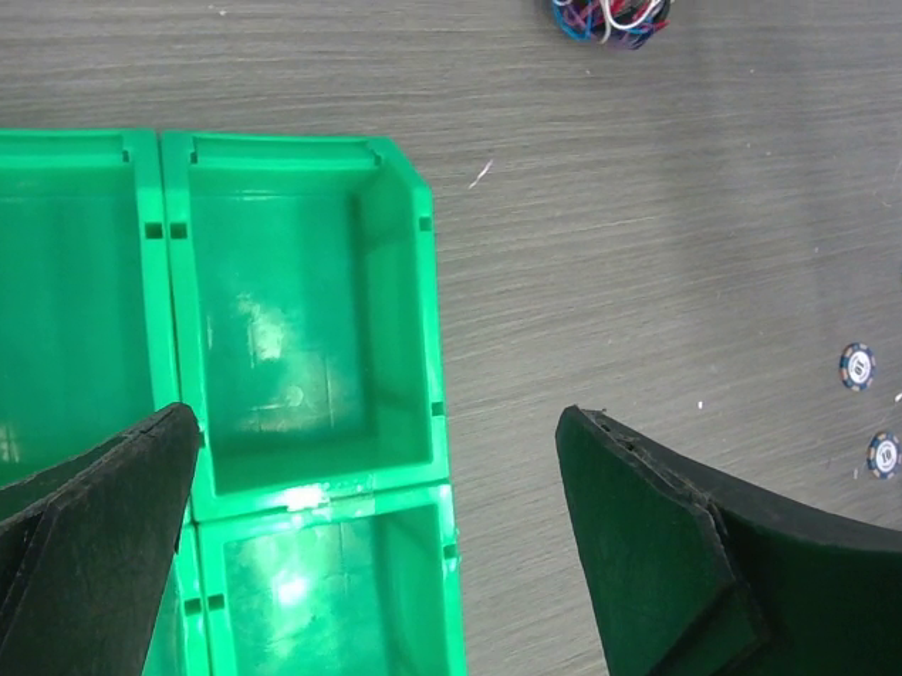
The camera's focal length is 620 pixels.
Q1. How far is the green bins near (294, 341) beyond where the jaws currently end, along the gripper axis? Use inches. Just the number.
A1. 5.7

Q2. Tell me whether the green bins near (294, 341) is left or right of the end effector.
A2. left

